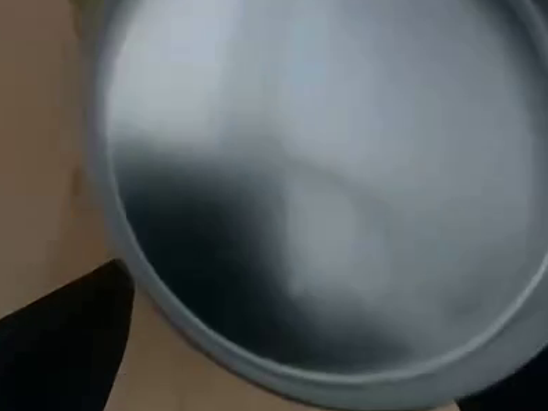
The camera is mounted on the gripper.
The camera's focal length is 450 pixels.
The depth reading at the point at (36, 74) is 133 millimetres.
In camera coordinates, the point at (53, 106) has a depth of 133 millimetres.
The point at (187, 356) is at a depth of 137 millimetres.
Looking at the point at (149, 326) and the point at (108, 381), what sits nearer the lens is the point at (108, 381).
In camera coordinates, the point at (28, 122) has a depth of 131 millimetres.
